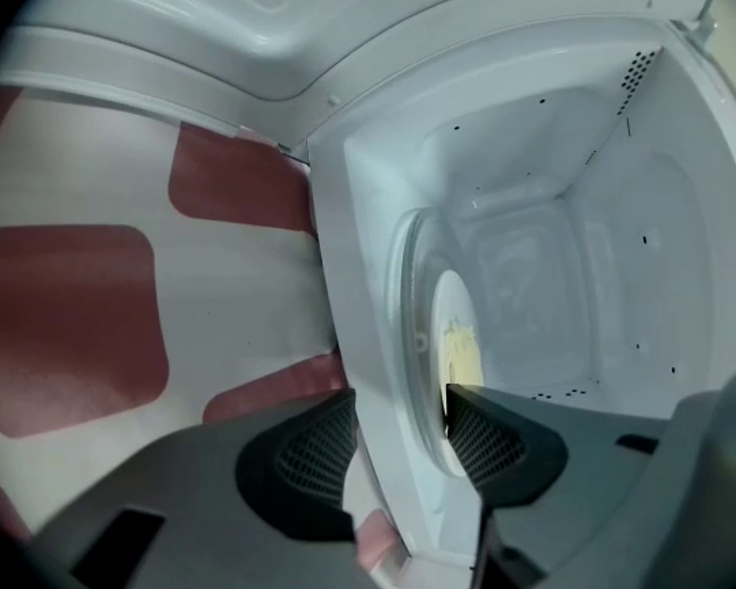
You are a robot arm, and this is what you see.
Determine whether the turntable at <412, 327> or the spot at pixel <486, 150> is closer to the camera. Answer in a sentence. Of the turntable at <412, 327> and the spot at pixel <486, 150>, the shallower in depth is the turntable at <412, 327>.
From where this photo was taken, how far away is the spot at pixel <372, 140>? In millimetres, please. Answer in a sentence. In camera coordinates, the spot at pixel <372, 140> has a depth of 96 millimetres.
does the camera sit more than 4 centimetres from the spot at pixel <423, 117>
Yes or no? yes
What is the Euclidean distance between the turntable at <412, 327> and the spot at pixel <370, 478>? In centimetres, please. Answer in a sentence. From the turntable at <412, 327> to the spot at pixel <370, 478> it is 12.3 centimetres.
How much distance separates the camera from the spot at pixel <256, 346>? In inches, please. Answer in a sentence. From where the picture was taken, the spot at pixel <256, 346> is about 3.7 inches away.
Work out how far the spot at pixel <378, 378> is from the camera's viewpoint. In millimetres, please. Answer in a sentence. The spot at pixel <378, 378> sits 95 millimetres from the camera.
